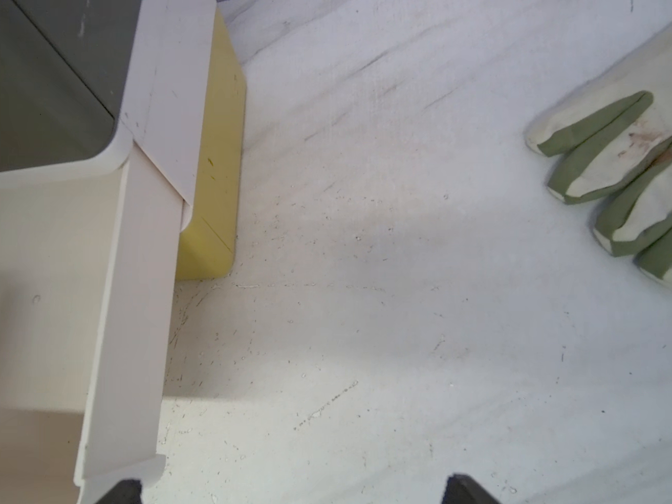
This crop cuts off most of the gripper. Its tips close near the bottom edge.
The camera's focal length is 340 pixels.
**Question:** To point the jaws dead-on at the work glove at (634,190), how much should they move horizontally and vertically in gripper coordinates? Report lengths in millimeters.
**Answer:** The sideways and vertical offset from the gripper's axis to the work glove at (634,190) is 226 mm to the right and 46 mm up.

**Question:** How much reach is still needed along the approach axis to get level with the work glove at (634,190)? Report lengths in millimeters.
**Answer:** Counting only the direction the gripper points, the work glove at (634,190) is ahead of the jaw tips by 172 mm.

